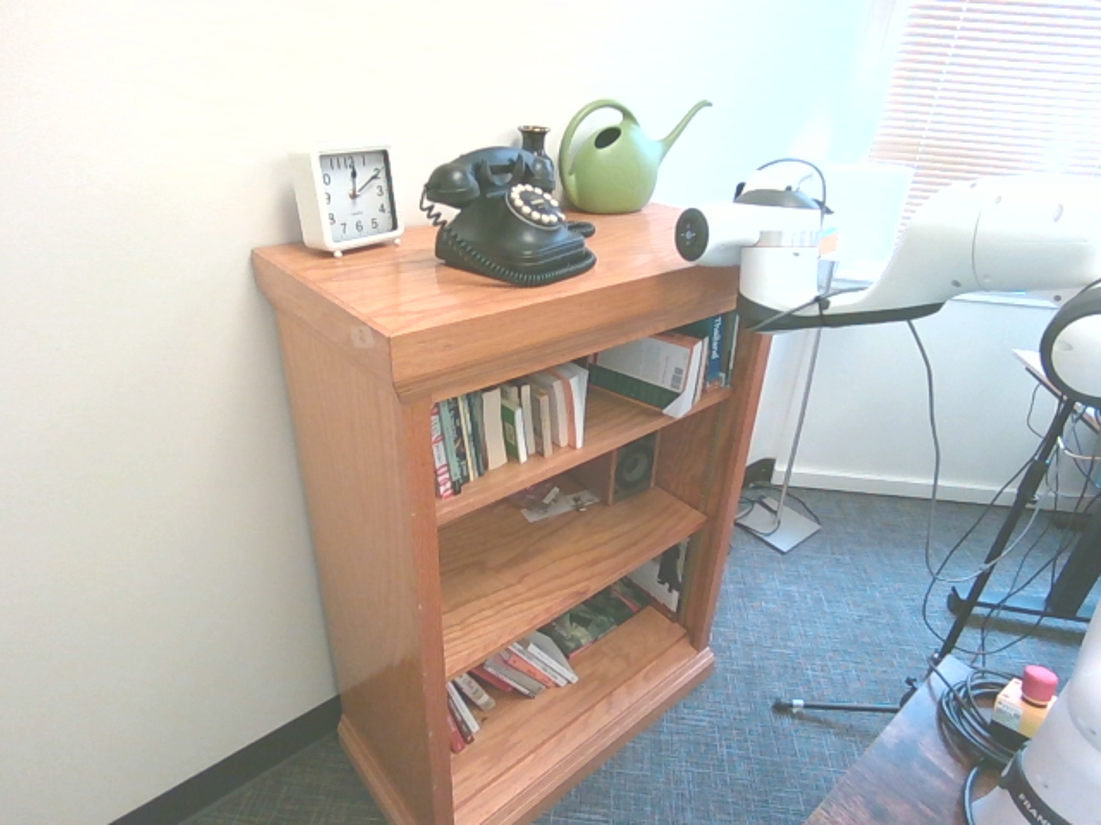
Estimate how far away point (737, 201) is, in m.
0.89
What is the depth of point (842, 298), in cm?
80.2
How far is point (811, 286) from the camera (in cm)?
86.5
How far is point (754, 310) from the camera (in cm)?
87.9
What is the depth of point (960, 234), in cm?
66.0
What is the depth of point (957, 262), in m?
0.67
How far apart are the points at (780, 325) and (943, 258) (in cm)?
21.6
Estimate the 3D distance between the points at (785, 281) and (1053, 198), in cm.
29.1
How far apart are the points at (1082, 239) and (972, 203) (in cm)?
9.9
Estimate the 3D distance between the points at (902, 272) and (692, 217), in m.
0.27
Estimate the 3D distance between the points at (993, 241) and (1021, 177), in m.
0.07
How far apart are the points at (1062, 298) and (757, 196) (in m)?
0.35
